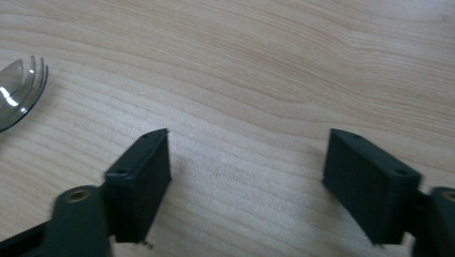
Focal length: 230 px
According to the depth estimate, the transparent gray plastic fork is 12.0cm from the camera.
